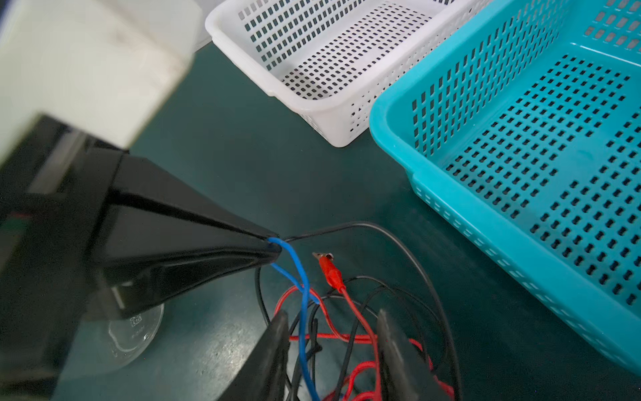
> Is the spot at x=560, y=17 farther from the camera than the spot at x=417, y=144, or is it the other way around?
the spot at x=560, y=17
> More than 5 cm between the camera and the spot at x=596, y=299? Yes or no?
yes
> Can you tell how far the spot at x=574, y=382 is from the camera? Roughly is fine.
16 cm
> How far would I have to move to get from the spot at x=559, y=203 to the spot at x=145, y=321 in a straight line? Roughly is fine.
43 cm
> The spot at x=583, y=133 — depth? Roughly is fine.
23 cm
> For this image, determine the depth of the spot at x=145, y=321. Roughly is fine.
24 cm
